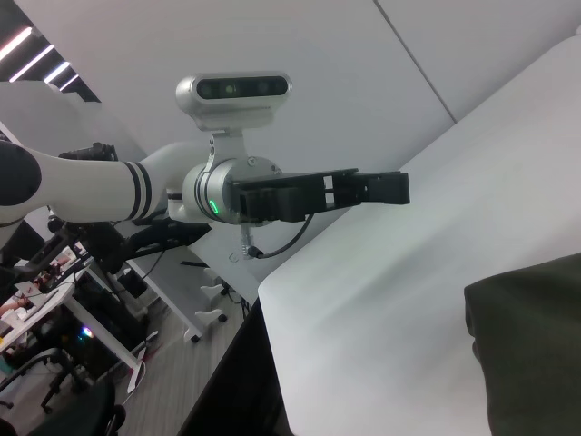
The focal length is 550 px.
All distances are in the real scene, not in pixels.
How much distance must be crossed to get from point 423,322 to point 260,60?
509 mm

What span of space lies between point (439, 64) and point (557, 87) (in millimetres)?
211

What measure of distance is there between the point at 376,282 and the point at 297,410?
0.546 feet

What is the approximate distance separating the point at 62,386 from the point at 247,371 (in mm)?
4114

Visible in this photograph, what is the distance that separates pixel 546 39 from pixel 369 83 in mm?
289

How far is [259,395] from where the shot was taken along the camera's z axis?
74.6cm

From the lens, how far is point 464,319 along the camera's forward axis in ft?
1.437

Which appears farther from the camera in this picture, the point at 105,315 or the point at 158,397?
the point at 105,315

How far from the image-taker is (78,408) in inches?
84.71

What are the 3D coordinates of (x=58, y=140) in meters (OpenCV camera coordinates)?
(-1.209, -0.412, 2.831)

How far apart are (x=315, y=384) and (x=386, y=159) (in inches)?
18.33

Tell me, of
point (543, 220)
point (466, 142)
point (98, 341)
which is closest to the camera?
point (543, 220)

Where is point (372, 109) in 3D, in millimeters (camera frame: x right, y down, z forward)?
(120, -174, 860)

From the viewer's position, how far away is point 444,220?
60.0 centimetres

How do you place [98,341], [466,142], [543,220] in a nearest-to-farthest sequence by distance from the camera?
[543,220] < [466,142] < [98,341]

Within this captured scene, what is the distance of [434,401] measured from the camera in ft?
1.258

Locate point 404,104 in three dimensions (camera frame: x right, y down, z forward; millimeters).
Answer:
(170, -184, 865)

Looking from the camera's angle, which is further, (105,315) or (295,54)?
(105,315)

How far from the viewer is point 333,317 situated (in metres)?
0.592

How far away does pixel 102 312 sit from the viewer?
4266 mm

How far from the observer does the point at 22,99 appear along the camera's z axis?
111.90 inches

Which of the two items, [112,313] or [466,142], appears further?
[112,313]

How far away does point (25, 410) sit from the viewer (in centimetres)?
434.9
